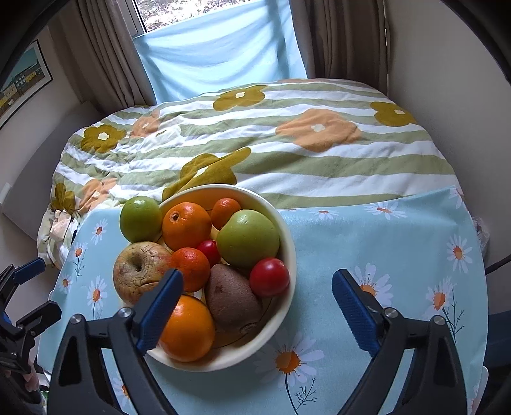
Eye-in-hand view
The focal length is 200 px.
[request] To help a person at the camera spot the glossy red tomato at (268, 274), should I tell them it's right or left of the tangerine at (187, 337)?
[A] left [B] right
[reply] [B]
[request] To make the glossy red tomato at (268, 274)'s bounding box enclose the tangerine at (187, 337) as well, do you extend it on the left or right side?
[A] left [B] right
[reply] [A]
